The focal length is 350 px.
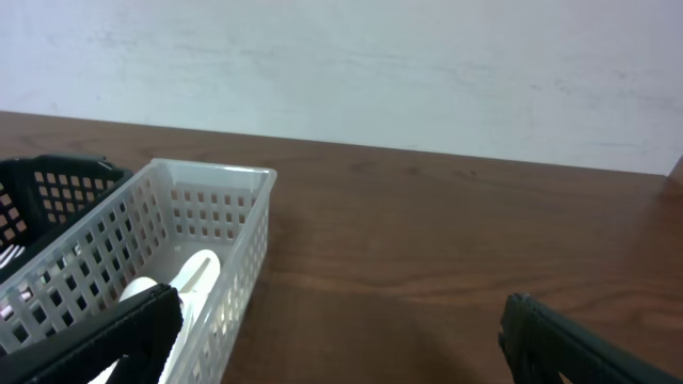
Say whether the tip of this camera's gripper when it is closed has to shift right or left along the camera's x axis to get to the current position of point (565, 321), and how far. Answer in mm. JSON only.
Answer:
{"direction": "right", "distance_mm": 49}

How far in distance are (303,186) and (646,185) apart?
0.56 meters

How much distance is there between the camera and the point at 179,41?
0.55 m

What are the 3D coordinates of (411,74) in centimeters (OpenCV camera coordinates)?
(11.7, -18.6, 55.3)

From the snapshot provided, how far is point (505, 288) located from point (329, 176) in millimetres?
279

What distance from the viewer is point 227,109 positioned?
0.61m

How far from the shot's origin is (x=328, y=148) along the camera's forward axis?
1.984 ft

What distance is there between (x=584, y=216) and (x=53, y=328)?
0.59 metres

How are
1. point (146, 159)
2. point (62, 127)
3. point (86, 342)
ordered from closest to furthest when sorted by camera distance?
point (86, 342) < point (146, 159) < point (62, 127)

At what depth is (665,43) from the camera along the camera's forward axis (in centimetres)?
50.5

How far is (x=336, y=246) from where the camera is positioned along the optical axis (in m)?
0.38

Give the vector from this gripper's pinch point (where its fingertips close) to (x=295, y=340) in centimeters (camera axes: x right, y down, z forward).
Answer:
(-3.5, 8.8, 18.7)

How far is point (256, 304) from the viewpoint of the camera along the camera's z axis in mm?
310

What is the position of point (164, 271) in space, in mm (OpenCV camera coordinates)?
(-165, 77, 327)

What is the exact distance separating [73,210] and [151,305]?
1.099 feet

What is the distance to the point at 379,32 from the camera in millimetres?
524

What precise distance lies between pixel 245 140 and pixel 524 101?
0.47 metres

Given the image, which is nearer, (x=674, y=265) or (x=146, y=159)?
(x=674, y=265)

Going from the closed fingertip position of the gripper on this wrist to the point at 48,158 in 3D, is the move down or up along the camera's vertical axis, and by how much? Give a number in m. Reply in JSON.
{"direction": "up", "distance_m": 0.065}

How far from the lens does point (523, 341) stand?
80 mm

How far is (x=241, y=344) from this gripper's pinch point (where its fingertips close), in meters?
0.22

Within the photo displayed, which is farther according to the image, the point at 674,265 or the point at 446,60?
the point at 446,60

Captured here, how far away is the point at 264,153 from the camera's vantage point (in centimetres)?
57.4

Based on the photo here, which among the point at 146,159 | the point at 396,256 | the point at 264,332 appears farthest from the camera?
the point at 146,159

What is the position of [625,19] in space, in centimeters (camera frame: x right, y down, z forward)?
(41.2, -24.5, 49.2)

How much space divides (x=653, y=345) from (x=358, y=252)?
0.27 metres

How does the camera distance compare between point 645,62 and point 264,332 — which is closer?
point 264,332
